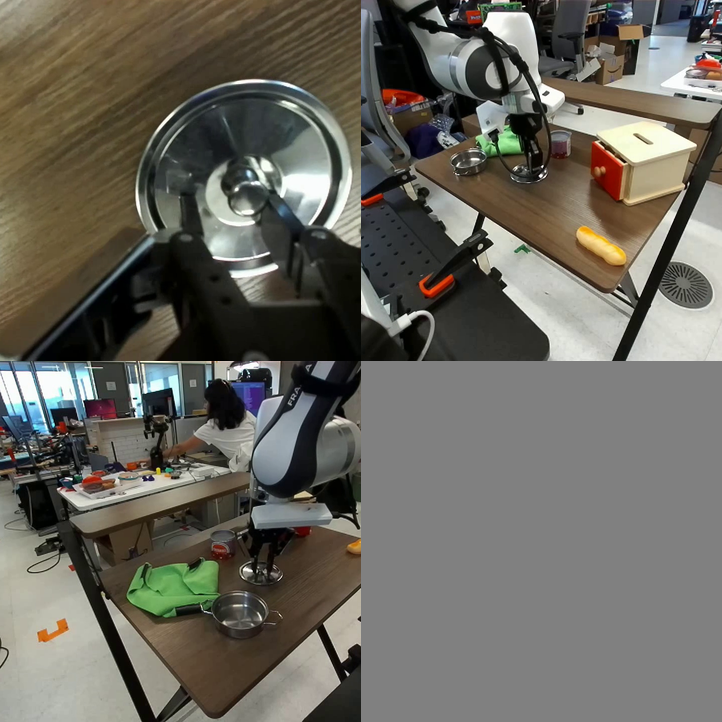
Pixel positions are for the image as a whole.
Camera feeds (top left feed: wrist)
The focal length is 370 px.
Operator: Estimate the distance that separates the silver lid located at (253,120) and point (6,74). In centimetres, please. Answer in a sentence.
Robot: The direct distance between the silver lid located at (253,120) and point (6,74) works out to 10.2 cm.
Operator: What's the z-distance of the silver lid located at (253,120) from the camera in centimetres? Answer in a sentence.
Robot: In this image, the depth of the silver lid located at (253,120) is roughly 15.6 cm.
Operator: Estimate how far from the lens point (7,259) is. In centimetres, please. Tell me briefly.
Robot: The camera depth at point (7,259) is 18.2 cm.
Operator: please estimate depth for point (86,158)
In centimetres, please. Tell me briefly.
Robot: Point (86,158) lies at roughly 16.3 cm from the camera.
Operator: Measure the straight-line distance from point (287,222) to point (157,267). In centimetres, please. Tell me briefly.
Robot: The distance separating point (287,222) and point (157,267) is roughly 5.6 cm.
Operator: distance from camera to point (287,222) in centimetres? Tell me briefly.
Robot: The camera sees point (287,222) at a depth of 14.3 cm.
